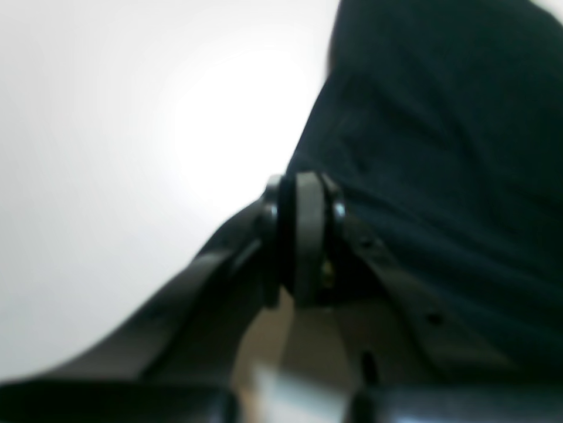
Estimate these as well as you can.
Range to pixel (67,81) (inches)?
The depth is 7.2 inches.

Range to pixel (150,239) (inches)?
The depth is 6.8 inches.

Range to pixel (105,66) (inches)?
The depth is 7.5 inches.

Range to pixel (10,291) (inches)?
The depth is 6.1 inches.

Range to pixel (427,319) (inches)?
The depth is 2.4 inches.

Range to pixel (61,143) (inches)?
The depth is 6.9 inches.

